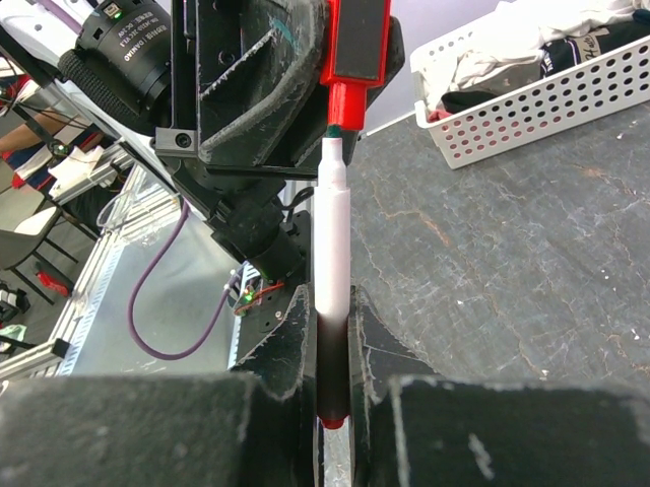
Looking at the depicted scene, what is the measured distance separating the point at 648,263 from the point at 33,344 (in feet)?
10.340

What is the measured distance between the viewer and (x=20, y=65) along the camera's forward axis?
1.318 ft

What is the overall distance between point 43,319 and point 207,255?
273.6 centimetres

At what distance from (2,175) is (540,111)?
22.787 feet

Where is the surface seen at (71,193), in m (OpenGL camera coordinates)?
(-0.758, 0.151, -1.338)

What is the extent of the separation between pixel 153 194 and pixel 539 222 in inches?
33.91

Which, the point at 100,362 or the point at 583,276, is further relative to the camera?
the point at 100,362

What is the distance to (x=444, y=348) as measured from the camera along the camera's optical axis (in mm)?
416

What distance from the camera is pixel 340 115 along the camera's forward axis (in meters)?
0.106

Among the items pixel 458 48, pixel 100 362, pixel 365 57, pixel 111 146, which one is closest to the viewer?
pixel 365 57

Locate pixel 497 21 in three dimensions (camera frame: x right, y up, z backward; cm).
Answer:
(22.3, 28.7, -55.7)

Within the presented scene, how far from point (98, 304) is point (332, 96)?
0.857 meters

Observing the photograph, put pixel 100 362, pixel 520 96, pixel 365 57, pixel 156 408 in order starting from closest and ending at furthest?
1. pixel 156 408
2. pixel 365 57
3. pixel 520 96
4. pixel 100 362

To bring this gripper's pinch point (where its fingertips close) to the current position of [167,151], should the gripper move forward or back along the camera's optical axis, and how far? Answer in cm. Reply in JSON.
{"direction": "forward", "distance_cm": 2.1}

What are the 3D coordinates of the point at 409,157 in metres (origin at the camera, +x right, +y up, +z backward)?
(0.123, 0.124, -0.630)

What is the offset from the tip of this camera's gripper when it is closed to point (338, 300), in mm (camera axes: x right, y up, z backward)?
(0, 3, 37)

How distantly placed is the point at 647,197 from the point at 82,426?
19.51 inches

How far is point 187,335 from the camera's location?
0.633 meters

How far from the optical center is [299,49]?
0.354ft

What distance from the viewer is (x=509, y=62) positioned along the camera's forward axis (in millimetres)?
508

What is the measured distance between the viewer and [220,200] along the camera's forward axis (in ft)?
1.067

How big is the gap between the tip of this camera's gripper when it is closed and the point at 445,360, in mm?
295

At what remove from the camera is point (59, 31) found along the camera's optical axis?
1.104 ft

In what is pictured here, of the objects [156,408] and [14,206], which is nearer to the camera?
[156,408]

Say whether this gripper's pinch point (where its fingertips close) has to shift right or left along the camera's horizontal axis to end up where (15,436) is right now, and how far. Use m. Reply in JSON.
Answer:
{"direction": "left", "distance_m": 0.027}

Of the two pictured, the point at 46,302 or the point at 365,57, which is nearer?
the point at 365,57

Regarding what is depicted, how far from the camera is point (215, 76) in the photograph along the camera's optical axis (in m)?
0.166
